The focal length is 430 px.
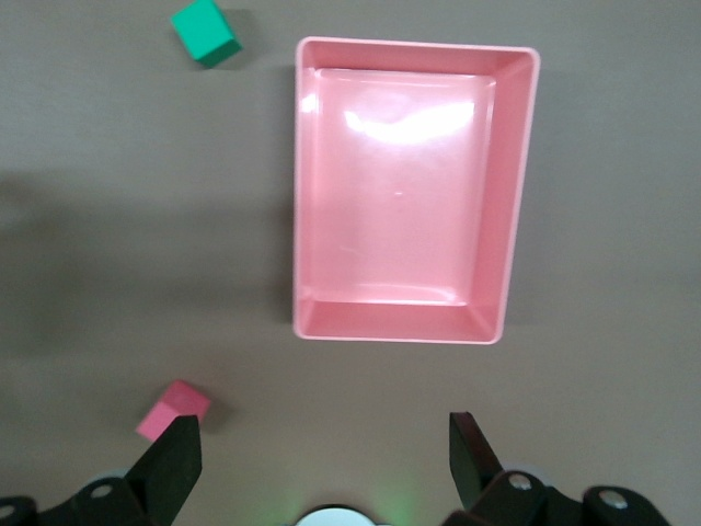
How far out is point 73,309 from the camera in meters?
0.585

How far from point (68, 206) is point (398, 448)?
57.8cm

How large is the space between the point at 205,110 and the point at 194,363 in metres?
0.347

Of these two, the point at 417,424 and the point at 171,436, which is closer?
the point at 171,436

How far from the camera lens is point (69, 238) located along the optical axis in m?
0.558

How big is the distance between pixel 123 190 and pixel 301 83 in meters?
0.283

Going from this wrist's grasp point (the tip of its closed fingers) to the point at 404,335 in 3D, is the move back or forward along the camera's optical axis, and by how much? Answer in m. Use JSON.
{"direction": "forward", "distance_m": 0.341}

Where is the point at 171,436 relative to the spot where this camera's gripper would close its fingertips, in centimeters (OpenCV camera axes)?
(-4.5, -0.7, -3.4)

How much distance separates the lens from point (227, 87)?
0.511 m

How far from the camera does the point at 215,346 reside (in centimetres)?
60.2

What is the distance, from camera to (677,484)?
2.220 feet

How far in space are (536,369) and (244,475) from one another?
47.5cm

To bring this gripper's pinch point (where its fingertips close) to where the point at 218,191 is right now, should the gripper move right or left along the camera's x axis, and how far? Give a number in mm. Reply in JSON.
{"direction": "left", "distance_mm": 162}

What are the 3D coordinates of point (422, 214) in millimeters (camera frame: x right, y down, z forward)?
(90, -66, 555)

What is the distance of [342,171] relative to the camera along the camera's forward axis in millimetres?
540

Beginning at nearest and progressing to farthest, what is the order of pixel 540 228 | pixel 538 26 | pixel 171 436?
1. pixel 171 436
2. pixel 538 26
3. pixel 540 228

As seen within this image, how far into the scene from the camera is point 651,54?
50.4 centimetres

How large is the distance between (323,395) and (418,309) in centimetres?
19.4

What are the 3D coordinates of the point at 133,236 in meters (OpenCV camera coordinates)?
(-0.291, -0.038, 0.558)

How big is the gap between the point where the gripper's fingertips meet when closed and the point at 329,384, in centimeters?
47.1

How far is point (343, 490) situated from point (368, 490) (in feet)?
0.132

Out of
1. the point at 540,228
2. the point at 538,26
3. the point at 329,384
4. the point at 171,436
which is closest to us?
the point at 171,436

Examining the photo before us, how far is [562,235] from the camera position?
1.850 ft

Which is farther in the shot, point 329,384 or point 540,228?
point 329,384

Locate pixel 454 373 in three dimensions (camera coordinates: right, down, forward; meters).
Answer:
(0.147, 0.158, 0.618)

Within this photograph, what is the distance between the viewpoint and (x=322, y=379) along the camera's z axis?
61.9 cm

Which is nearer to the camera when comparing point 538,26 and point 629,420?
point 538,26
